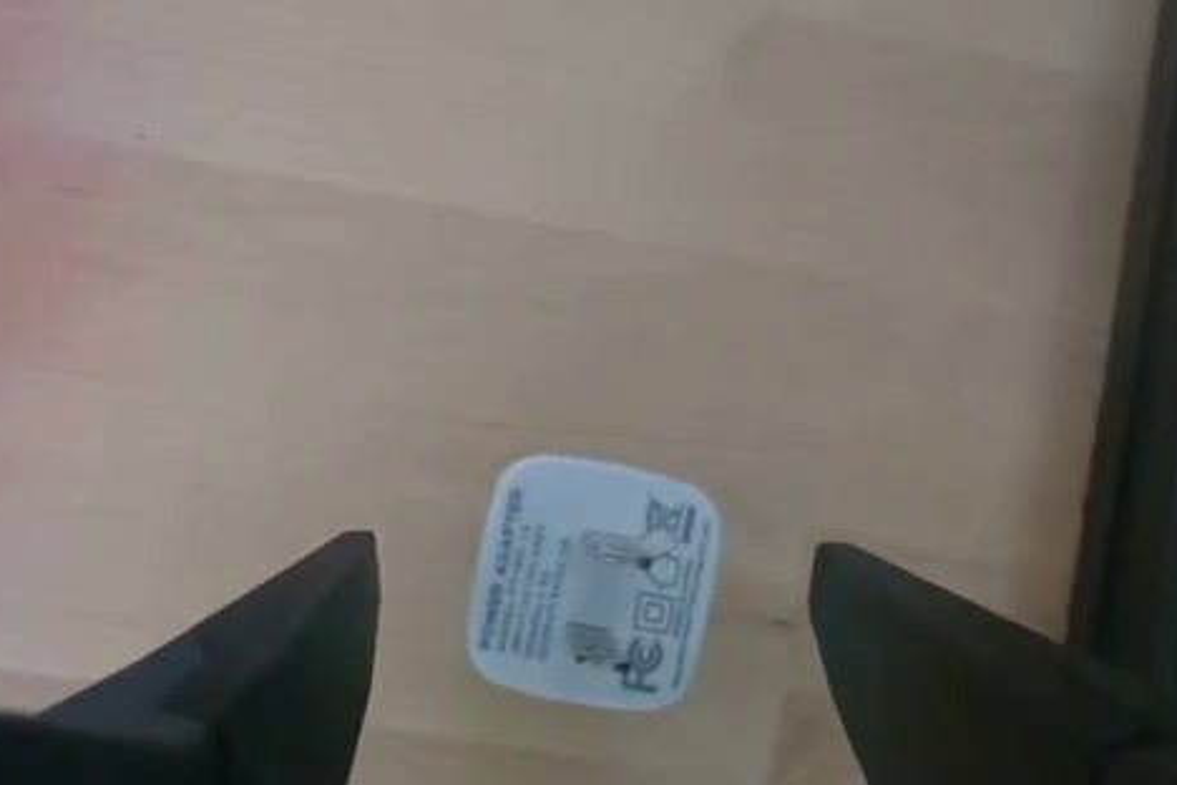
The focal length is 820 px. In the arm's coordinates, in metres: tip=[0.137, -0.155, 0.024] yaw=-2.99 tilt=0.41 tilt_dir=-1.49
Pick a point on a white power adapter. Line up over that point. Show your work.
White power adapter: pixel (597, 584)
Where the gripper would land: (603, 569)
Gap right in the picture ≈ 0.000 m
Gap up in the picture ≈ -0.002 m
Picture right, in the arm's axes = (cos(yaw), sin(yaw)) = (cos(-2.99), sin(-2.99)) = (-0.989, -0.151)
Picture up, in the arm's axes = (-sin(yaw), cos(yaw)) = (0.151, -0.989)
Move = gap right × picture right + gap up × picture up = 0.000 × (-0.989, -0.151) + (-0.002) × (0.151, -0.989) = (0.000, 0.002) m
Goal = tip + move = (0.137, -0.155) + (0.000, 0.002) = (0.137, -0.153) m
Length of the move = √(0.000² + 0.002²) = 0.002 m
Lined up to begin with (within 0.02 m)? 0.002 < 0.02, so yes
